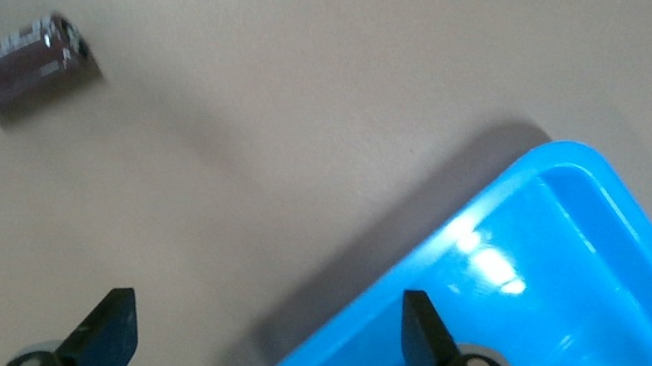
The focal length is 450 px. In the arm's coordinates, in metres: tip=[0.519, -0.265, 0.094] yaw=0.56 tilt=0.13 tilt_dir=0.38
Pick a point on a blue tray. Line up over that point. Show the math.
Blue tray: pixel (546, 273)
Where the gripper would land: (258, 230)
Error right in the image ≈ 0.181 m
Error up in the image ≈ -0.038 m
Image right, in the arm's axes = (cos(yaw), sin(yaw)) = (cos(0.56), sin(0.56)) = (0.847, 0.531)
Image up, in the arm's axes = (-sin(yaw), cos(yaw)) = (-0.531, 0.847)
Move = error right × image right + error up × image up = 0.181 × (0.847, 0.531) + (-0.038) × (-0.531, 0.847) = (0.173, 0.064) m
Goal = tip + move = (0.519, -0.265) + (0.173, 0.064) = (0.692, -0.201) m
Length of the move = √(0.173² + 0.064²) = 0.184 m
Already lined up (within 0.02 m)? 0.184 ≥ 0.02, so no
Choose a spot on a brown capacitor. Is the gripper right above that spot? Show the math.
Brown capacitor: pixel (49, 50)
Where the gripper would land: (258, 230)
Error right in the image ≈ -0.099 m
Error up in the image ≈ 0.103 m
Image right, in the arm's axes = (cos(yaw), sin(yaw)) = (cos(0.56), sin(0.56)) = (0.847, 0.531)
Image up, in the arm's axes = (-sin(yaw), cos(yaw)) = (-0.531, 0.847)
Move = error right × image right + error up × image up = -0.099 × (0.847, 0.531) + 0.103 × (-0.531, 0.847) = (-0.139, 0.035) m
Goal = tip + move = (0.519, -0.265) + (-0.139, 0.035) = (0.380, -0.230) m
Length of the move = √((-0.139)² + 0.035²) = 0.143 m
Lined up (within 0.02 m)? 0.143 ≥ 0.02, so no
